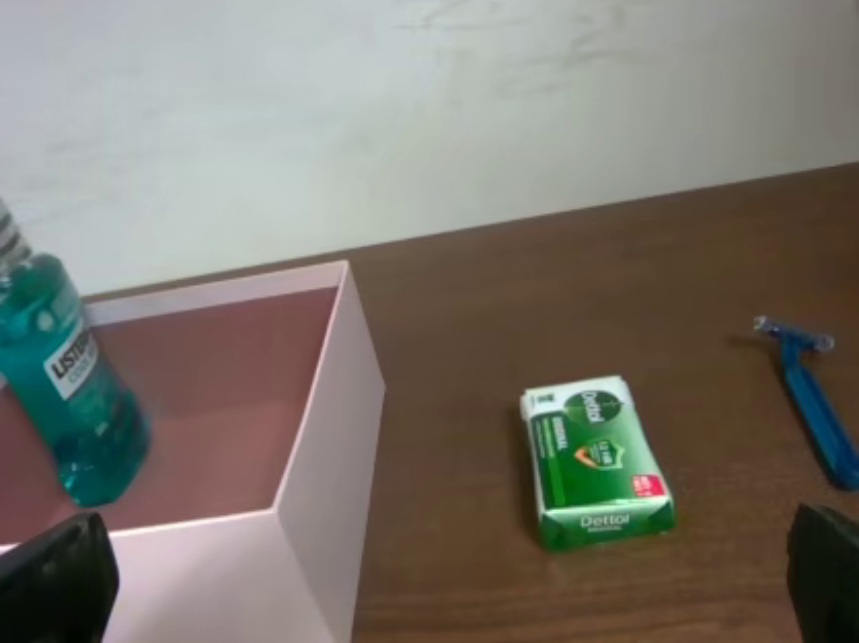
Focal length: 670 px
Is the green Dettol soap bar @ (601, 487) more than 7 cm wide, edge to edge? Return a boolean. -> False
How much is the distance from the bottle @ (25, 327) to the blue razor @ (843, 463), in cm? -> 39 cm
